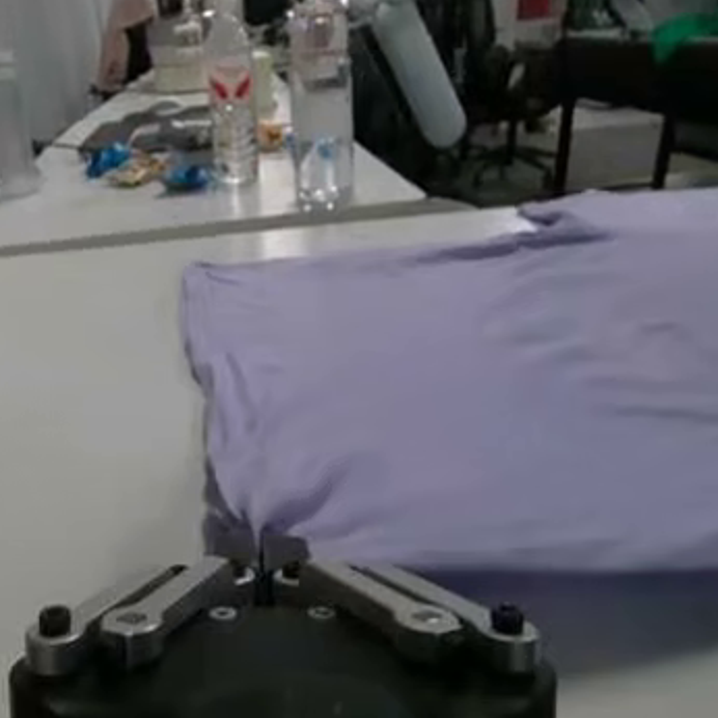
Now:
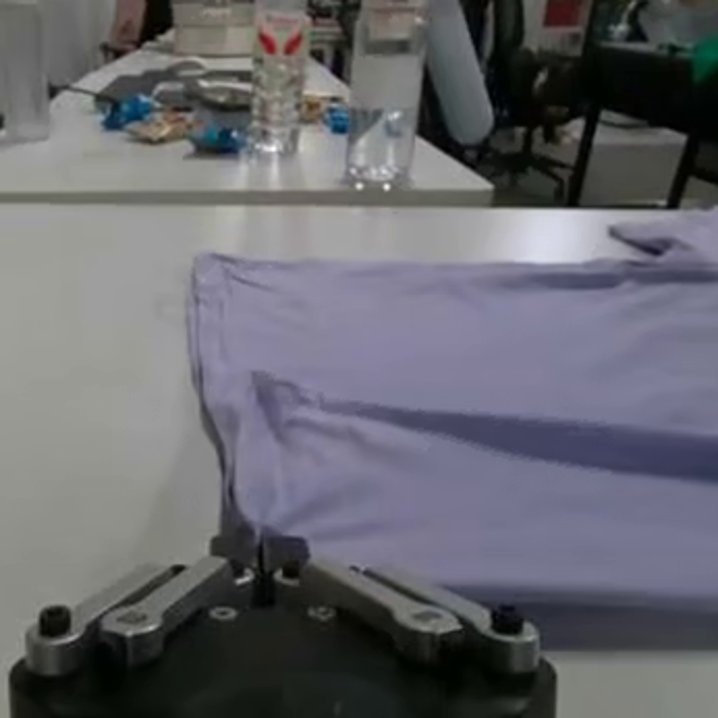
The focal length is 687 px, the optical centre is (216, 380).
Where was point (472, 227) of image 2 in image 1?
[407, 232]
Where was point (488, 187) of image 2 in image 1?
[420, 197]
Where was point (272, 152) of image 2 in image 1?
[235, 184]
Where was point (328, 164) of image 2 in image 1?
[286, 189]
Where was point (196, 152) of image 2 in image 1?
[167, 191]
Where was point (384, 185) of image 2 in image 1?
[328, 205]
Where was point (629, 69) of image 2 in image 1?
[592, 58]
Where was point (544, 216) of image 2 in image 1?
[464, 219]
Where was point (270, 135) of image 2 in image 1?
[231, 170]
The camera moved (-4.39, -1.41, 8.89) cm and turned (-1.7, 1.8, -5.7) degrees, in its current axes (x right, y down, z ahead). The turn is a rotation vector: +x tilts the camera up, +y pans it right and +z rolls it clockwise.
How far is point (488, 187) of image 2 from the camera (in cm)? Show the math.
In image 1: (420, 197)
Lens distortion: small
Without the rotation = (420, 197) rotated by (1.7, -1.8, 5.7) degrees = (416, 197)
Shift in x = 416 - 488 = -72 px
Pixels from centre = 416 - 216 = 200 px
Depth = (focal length × move right - pixels from centre × move ahead) / shift = (687 × (-4.39) - 200 × 8.89) / (-72) = (-3015.93 - 1778) / (-72) = -4793.93 / (-72) = 66.6 cm
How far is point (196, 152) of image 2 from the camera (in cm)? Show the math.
In image 1: (167, 191)
Lens distortion: small
Without the rotation = (167, 191) rotated by (1.7, -1.8, 5.7) degrees = (165, 163)
Shift in x = 165 - 196 = -31 px
Pixels from centre = 165 - 216 = -51 px
Depth = (focal length × move right - pixels from centre × move ahead) / shift = (687 × (-4.39) - (-51) × 8.89) / (-31) = (-3015.93 - (-453.39)) / (-31) = -2562.54 / (-31) = 82.7 cm
